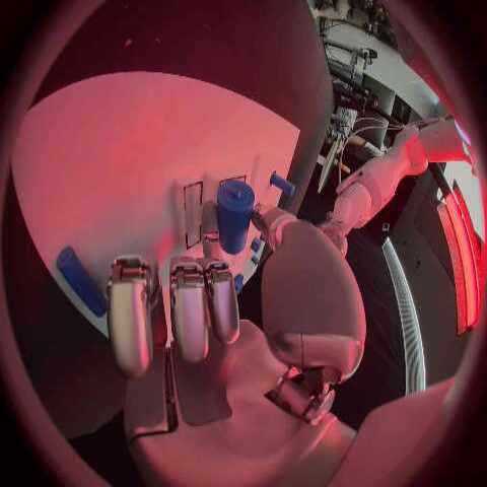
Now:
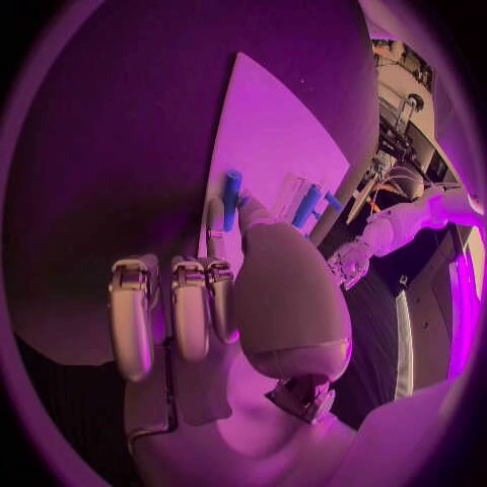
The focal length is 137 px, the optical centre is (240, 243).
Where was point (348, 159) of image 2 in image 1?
[296, 124]
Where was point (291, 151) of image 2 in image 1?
[158, 154]
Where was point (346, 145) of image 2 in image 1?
[285, 105]
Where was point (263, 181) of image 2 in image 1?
[126, 223]
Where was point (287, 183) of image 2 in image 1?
[179, 199]
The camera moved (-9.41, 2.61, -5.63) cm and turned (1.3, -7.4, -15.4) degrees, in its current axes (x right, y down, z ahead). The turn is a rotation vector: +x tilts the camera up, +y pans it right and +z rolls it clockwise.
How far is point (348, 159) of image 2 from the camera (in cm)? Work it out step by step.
In image 1: (296, 124)
Lens distortion: too large to triangulate
Depth ~ 26.4 cm
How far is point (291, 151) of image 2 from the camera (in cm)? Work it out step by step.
In image 1: (158, 154)
Lens distortion: too large to triangulate
Depth ~ 14.3 cm
